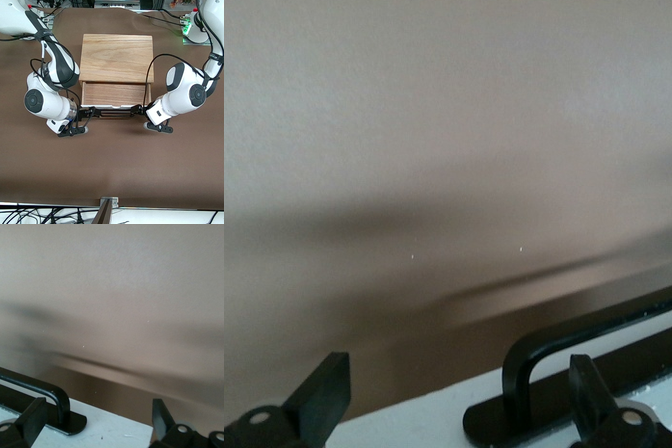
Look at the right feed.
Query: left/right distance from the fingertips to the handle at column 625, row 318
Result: right: 8.1 cm
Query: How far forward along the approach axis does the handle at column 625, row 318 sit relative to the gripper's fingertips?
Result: 2.4 cm
